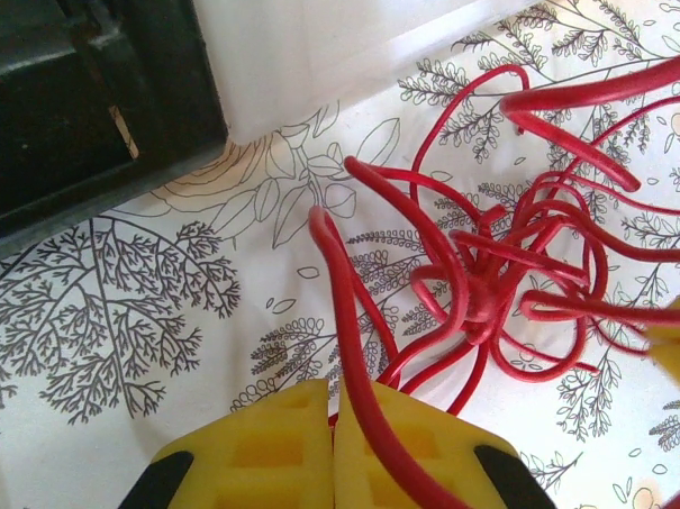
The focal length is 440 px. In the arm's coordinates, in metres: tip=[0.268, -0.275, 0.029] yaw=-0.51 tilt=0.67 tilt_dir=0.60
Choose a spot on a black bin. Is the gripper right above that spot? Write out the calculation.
Black bin: pixel (63, 94)
Going straight down, the gripper lands at: (313, 388)
Offset right in the image: about -0.047 m
Offset up in the image: about 0.048 m
Image right, in the arm's axes = (cos(yaw), sin(yaw)) = (cos(-0.51), sin(-0.51)) = (0.873, -0.488)
Image up, in the arm's axes = (-sin(yaw), cos(yaw)) = (0.488, 0.873)
Move = offset right * image right + offset up * image up = -0.047 * (0.873, -0.488) + 0.048 * (0.488, 0.873) = (-0.018, 0.065) m
Target = tip + move = (0.268, -0.275) + (-0.018, 0.065) = (0.250, -0.210) m
Distance to move = sqrt((-0.018)^2 + 0.065^2) = 0.067 m
Lined up (within 0.02 m)? 0.067 >= 0.02, so no
